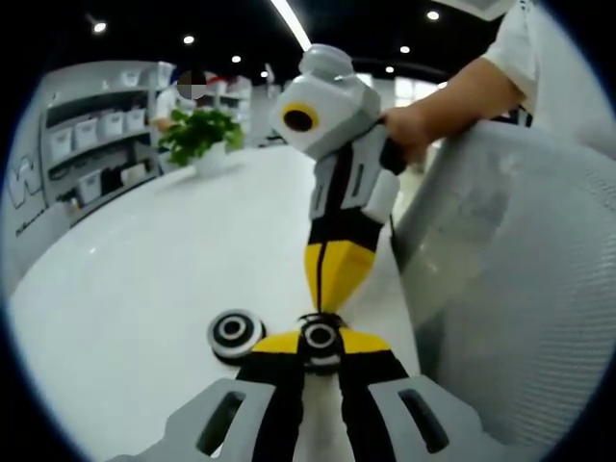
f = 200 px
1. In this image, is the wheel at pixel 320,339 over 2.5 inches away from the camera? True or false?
true
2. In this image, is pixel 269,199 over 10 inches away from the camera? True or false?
true
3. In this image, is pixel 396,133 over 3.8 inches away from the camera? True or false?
true
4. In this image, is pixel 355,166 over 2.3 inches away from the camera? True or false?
true
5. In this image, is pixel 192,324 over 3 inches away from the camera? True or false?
true
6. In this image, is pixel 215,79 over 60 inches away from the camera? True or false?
true
